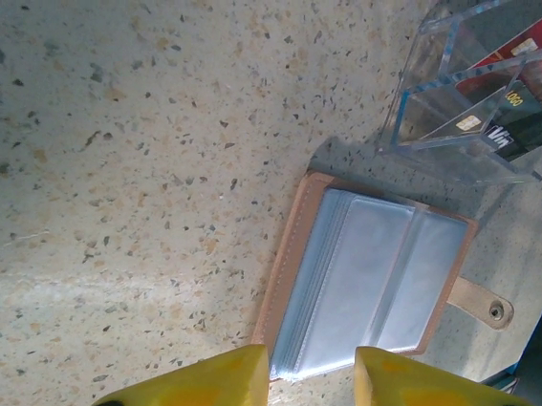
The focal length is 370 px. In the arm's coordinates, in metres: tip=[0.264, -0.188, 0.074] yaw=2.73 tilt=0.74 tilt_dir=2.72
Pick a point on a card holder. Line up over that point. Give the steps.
Card holder: pixel (367, 282)
Spot straight below the gripper: (192, 262)
Error right in the image ≈ 0.083 m
Error up in the image ≈ -0.039 m
Image right, in the arm's axes = (cos(yaw), sin(yaw)) = (cos(2.73), sin(2.73)) = (-0.916, 0.400)
Image up, in the arm's axes = (-sin(yaw), cos(yaw)) = (-0.400, -0.916)
Move = error right × image right + error up × image up = 0.083 × (-0.916, 0.400) + (-0.039) × (-0.400, -0.916) = (-0.060, 0.069) m
Target = tip + move = (0.264, -0.188) + (-0.060, 0.069) = (0.204, -0.119) m
Distance to move = √((-0.060)² + 0.069²) = 0.091 m
Already lined up (within 0.02 m)? 0.091 ≥ 0.02, so no
